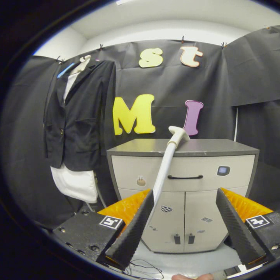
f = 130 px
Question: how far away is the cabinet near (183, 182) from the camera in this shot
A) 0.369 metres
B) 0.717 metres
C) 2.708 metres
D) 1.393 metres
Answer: A)

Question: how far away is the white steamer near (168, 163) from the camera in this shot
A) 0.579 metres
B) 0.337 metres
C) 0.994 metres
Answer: B)

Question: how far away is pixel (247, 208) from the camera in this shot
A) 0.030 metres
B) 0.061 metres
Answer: B)

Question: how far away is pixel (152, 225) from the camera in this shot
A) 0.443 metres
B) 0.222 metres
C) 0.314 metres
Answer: A)

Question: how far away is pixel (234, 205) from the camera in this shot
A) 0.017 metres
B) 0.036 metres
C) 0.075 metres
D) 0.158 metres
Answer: C)

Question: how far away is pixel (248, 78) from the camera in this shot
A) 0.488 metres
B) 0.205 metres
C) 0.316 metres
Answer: A)

